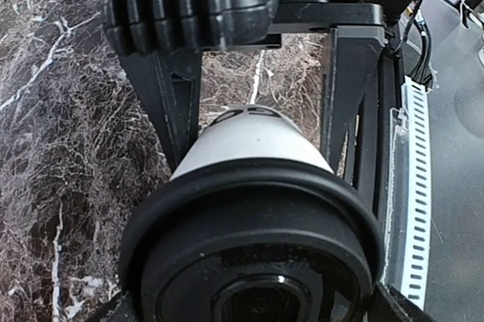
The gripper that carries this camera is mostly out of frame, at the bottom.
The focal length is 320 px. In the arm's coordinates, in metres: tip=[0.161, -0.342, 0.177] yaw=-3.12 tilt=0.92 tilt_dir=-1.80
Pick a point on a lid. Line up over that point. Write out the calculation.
Lid: pixel (252, 279)
Where the gripper would land: (256, 309)
Offset right in the picture: about -0.008 m
Offset up in the picture: about 0.009 m
Picture right, in the arm's axes = (cos(yaw), sin(yaw)) = (cos(-3.12), sin(-3.12)) = (-1.000, -0.022)
Picture up, in the arm's axes = (-sin(yaw), cos(yaw)) = (0.022, -1.000)
Move = offset right * picture right + offset up * picture up = -0.008 * (-1.000, -0.022) + 0.009 * (0.022, -1.000) = (0.008, -0.009) m
Target = tip + move = (0.161, -0.342) + (0.008, -0.009) = (0.169, -0.351) m
Length of the move = sqrt(0.008^2 + (-0.009)^2) = 0.012 m
Lined up before the move (within 0.02 m)? 0.012 < 0.02, so yes
